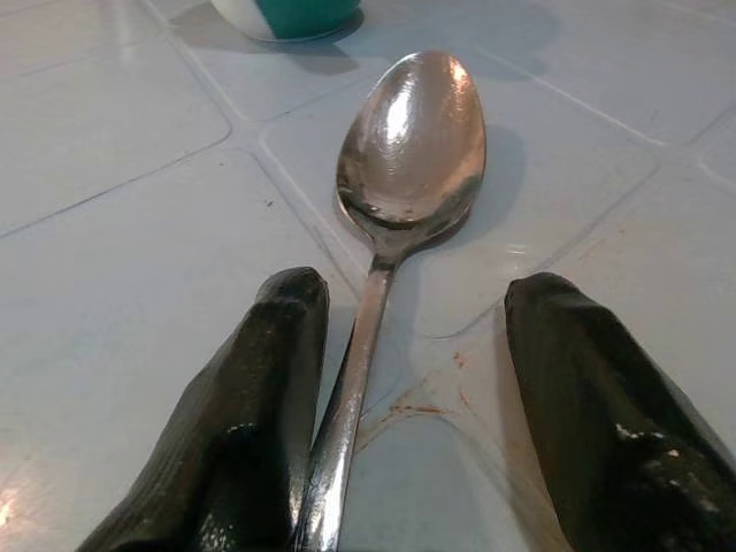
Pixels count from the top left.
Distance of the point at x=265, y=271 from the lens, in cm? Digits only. 12.3
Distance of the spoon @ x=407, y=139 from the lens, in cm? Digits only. 12.9
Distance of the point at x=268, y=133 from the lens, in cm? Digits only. 16.6
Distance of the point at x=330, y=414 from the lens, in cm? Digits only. 9.3
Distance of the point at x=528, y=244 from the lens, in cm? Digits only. 12.5
